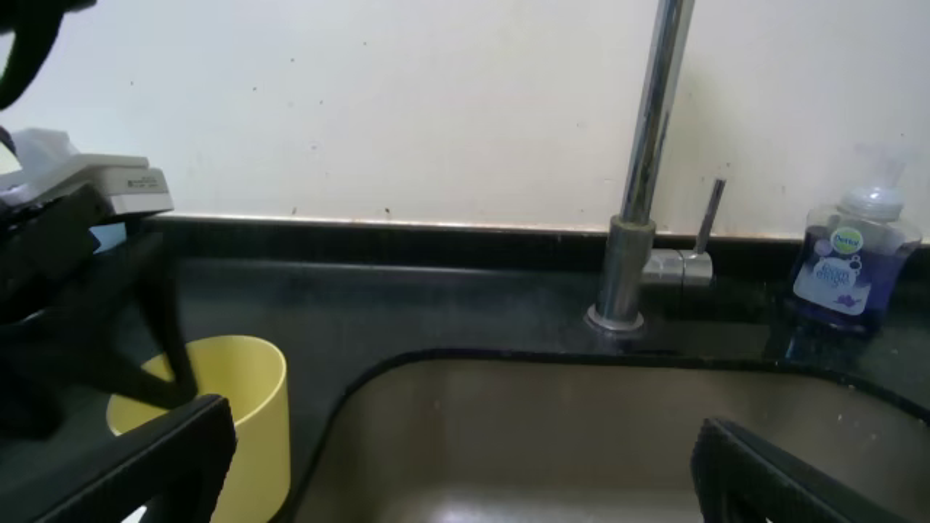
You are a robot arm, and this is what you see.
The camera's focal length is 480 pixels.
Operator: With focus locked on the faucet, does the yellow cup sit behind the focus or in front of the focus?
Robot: in front of the focus
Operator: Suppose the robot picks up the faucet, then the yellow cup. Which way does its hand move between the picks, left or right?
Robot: left
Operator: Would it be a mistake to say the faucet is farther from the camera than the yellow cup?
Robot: no
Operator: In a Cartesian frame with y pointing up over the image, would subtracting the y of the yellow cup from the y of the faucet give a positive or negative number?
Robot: positive
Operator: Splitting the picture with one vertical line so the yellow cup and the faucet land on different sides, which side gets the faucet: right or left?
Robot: right
